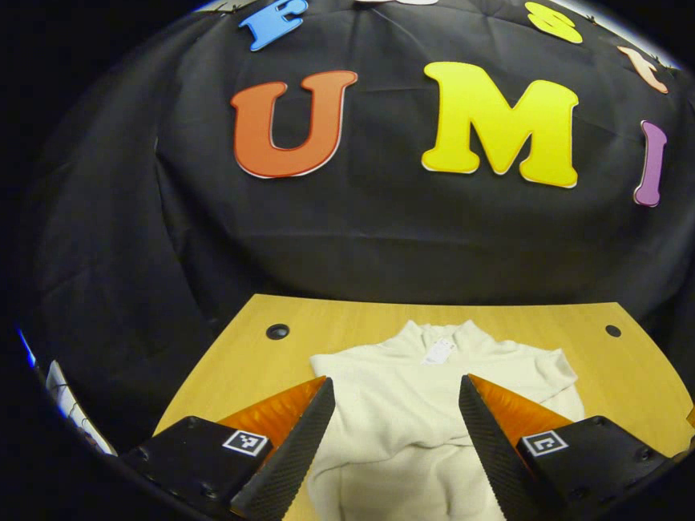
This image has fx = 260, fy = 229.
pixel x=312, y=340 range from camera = 51.0 cm.
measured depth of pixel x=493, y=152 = 37.3 cm.
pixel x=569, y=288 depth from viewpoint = 46.3 cm.
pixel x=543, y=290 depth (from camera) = 47.8 cm.
